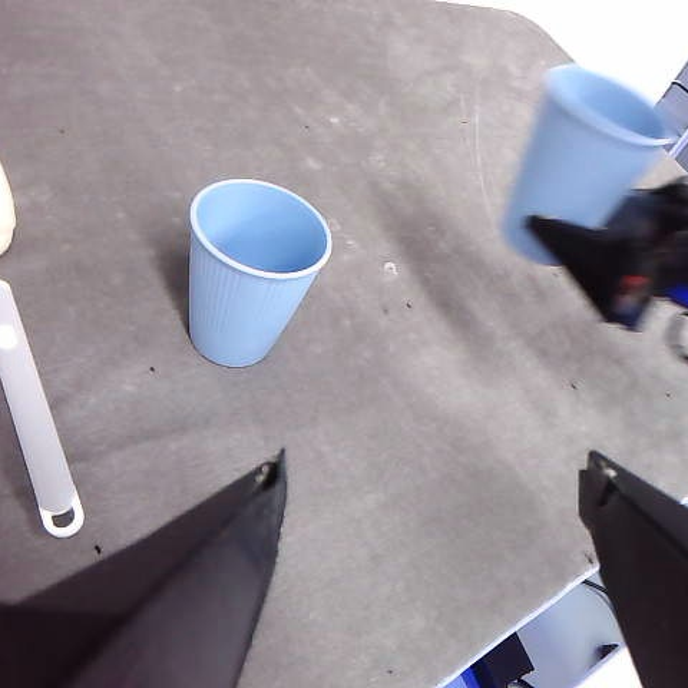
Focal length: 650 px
Work out how far left or right the brush handle near (x=43, y=455) is from the claw. I'd say 207 mm to the left.
Work out how far left or right the cup near (x=260, y=247) is from the claw. I'd say 119 mm to the left.
What's the approach distance from the fingertips to the brush handle near (x=43, y=455)? Still 190 mm.
How far should I advance the hand so its fingertips are level with the cup near (x=260, y=247)? That'd be 325 mm.
